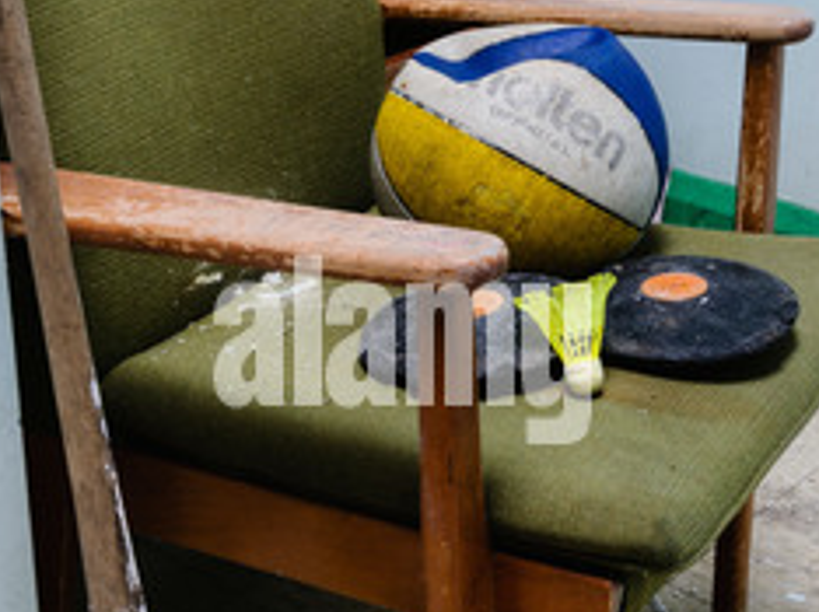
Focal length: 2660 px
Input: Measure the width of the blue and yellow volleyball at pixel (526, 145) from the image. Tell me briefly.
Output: 0.22 m
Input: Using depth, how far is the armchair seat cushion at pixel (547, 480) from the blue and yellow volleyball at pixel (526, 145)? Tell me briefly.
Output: Somewhere around 0.32 m.
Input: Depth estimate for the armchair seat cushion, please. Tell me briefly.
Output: Somewhere near 1.77 m.
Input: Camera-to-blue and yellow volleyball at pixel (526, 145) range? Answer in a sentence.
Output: It's about 1.98 m away.
